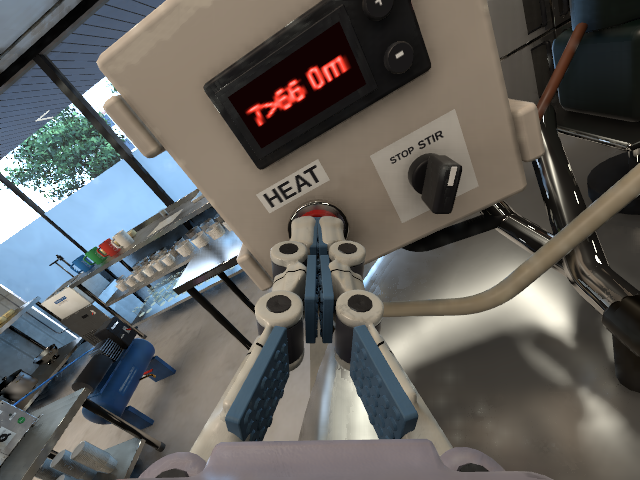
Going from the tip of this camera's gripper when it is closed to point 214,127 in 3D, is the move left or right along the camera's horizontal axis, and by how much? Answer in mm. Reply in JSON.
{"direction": "left", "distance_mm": 46}

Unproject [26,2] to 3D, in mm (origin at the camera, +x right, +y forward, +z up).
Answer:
(-1841, 1882, 1490)

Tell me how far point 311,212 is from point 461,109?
8.2 centimetres

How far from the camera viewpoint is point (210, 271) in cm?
132.4

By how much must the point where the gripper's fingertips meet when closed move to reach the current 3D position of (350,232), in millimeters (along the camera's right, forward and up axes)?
(18, 24, 10)

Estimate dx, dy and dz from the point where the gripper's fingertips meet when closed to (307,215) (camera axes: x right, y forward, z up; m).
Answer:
(-0.005, 0.009, 0.018)

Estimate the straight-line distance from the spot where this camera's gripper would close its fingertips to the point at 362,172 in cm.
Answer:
4.6

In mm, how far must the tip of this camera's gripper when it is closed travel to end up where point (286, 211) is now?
32

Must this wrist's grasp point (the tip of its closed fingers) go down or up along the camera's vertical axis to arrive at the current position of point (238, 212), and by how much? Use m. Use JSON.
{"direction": "up", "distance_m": 0.021}

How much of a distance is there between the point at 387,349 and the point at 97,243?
4003 mm

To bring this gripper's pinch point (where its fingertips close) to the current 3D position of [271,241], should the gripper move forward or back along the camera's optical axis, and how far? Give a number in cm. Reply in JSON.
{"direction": "forward", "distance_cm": 2.6}

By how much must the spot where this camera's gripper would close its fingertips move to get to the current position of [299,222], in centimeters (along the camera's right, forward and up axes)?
(-0.9, 0.1, 1.4)

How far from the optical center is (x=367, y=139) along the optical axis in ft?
0.46

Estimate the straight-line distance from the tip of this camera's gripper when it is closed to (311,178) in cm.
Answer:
3.7

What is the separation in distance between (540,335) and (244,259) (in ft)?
0.64

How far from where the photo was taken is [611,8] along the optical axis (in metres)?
0.17

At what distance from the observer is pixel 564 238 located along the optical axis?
153mm

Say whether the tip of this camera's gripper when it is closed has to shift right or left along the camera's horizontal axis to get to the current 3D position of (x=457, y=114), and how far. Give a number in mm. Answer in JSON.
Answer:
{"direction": "right", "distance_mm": 63}

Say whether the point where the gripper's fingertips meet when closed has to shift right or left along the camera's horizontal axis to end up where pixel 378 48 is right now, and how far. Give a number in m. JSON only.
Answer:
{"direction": "right", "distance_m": 0.024}

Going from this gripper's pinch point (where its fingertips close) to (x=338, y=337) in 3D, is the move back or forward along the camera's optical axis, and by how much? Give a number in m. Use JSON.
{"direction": "back", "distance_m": 0.044}
